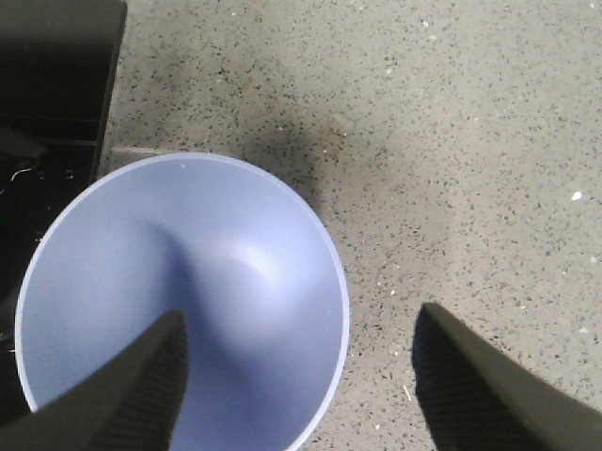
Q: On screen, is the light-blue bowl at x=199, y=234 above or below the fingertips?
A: above
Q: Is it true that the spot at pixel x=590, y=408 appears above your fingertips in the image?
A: no
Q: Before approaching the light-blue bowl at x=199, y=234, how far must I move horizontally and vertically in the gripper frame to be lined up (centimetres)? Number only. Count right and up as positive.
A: (-5.7, -2.8)
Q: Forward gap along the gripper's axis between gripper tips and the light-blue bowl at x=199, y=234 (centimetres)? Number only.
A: 13.8
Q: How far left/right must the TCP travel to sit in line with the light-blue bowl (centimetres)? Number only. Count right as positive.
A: -5.7
